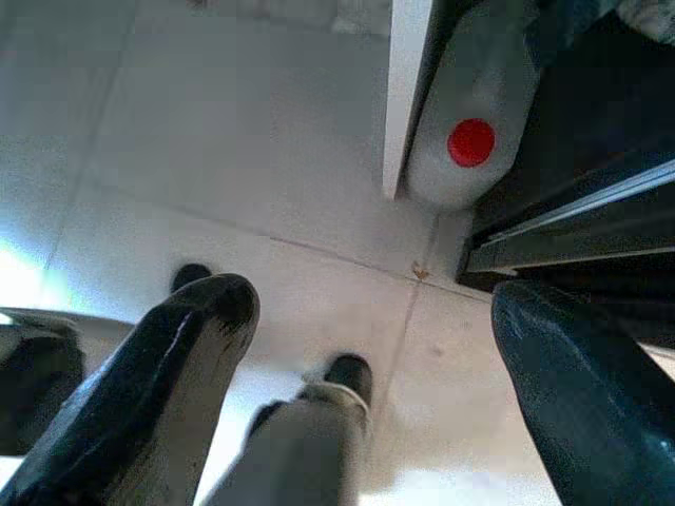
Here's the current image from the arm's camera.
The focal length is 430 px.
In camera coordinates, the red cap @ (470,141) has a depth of 474 mm.
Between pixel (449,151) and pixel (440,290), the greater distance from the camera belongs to pixel (440,290).
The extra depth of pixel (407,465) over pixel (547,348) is 539 mm.
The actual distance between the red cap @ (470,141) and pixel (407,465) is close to 460 mm.
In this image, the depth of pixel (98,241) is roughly 689 mm.
